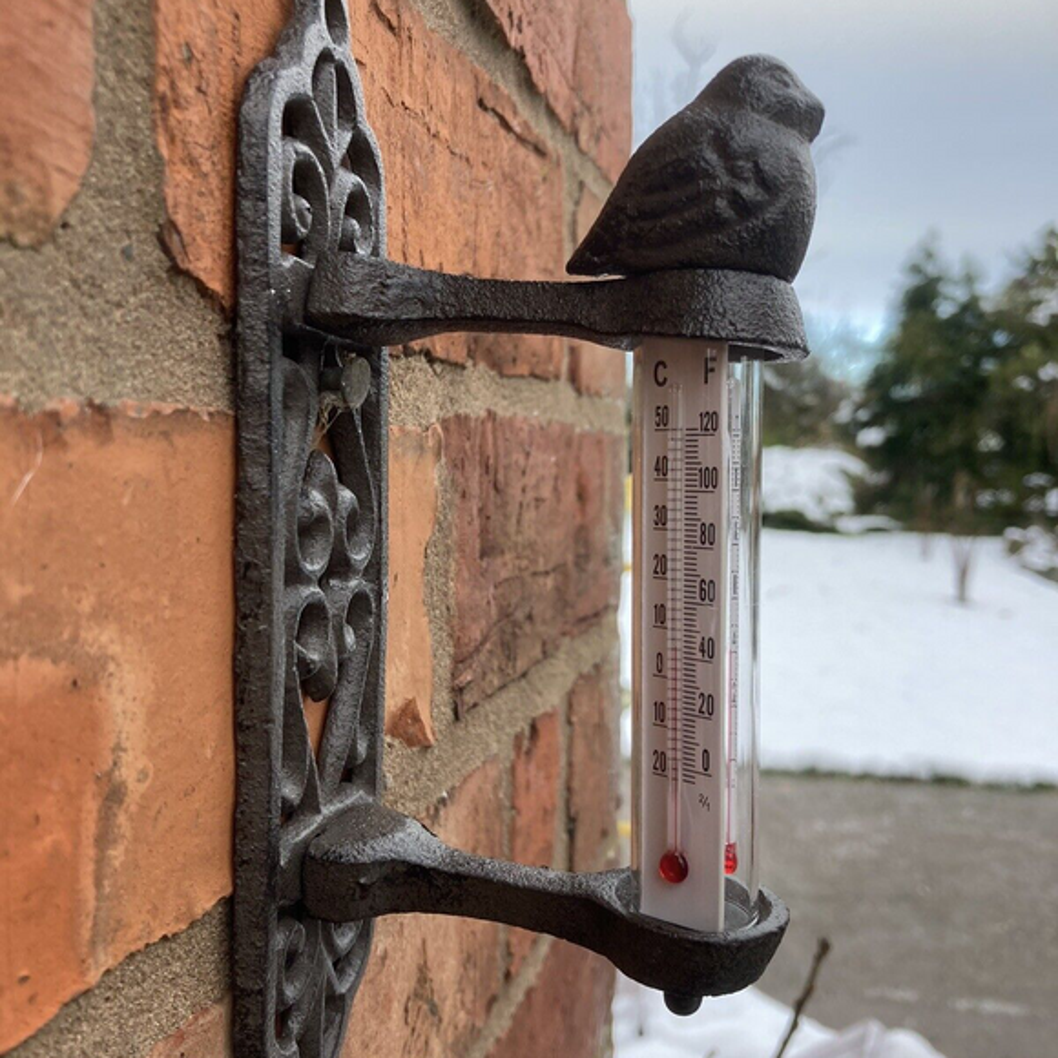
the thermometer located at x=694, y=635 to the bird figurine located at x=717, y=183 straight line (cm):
9.0
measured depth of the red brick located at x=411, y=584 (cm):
38.0
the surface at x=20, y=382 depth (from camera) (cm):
24.9
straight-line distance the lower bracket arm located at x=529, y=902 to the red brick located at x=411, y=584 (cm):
9.0
